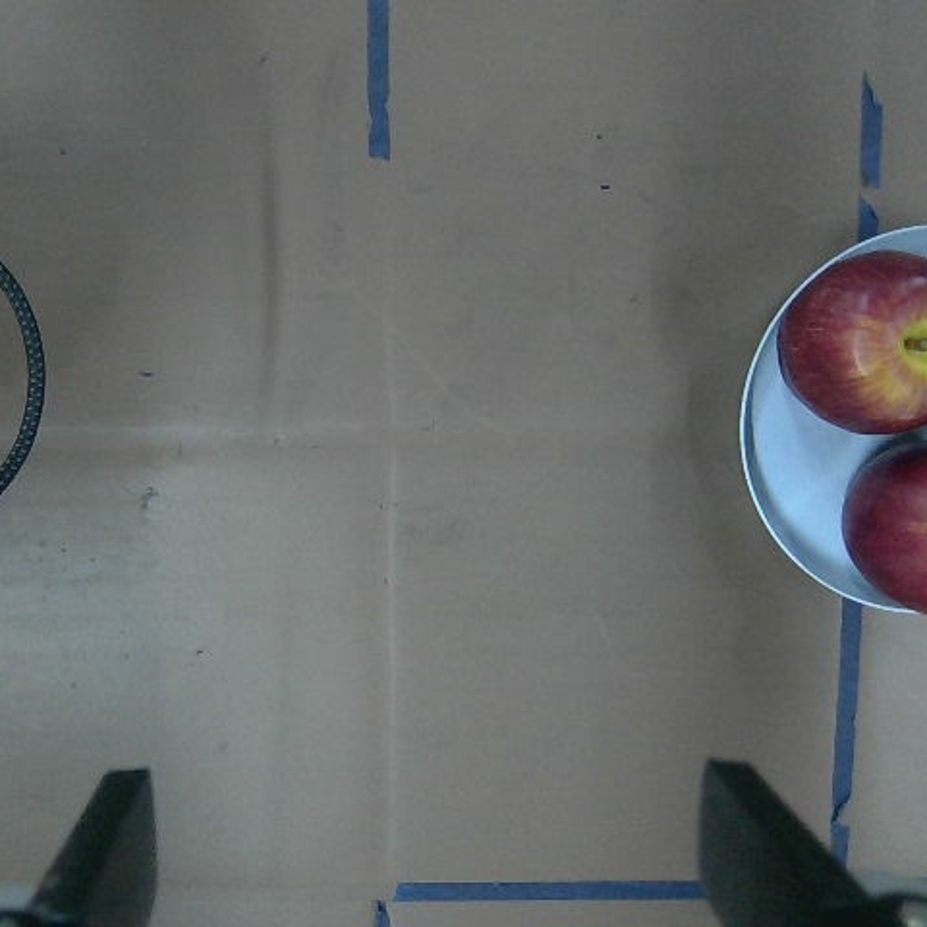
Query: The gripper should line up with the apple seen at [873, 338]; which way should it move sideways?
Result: right
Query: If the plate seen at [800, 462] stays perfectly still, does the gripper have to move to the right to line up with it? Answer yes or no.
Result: yes
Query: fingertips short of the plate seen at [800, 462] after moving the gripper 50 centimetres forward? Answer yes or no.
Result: no
